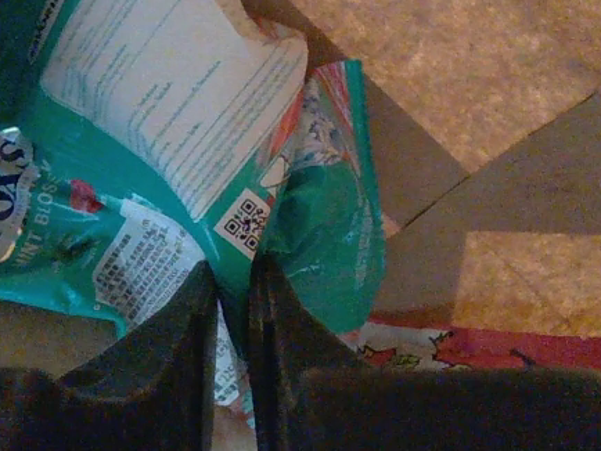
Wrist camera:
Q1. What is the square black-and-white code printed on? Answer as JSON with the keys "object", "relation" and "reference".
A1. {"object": "square black-and-white code", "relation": "on", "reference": "teal packaging"}

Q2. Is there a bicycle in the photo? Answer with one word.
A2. No

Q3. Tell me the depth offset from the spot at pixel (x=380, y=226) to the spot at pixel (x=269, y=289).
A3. About -4.1 centimeters

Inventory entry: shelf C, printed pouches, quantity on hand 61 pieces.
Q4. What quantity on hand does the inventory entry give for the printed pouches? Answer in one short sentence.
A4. The entry gives 61 pieces on hand.

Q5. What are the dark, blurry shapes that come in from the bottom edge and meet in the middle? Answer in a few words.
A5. The gripper's fingers

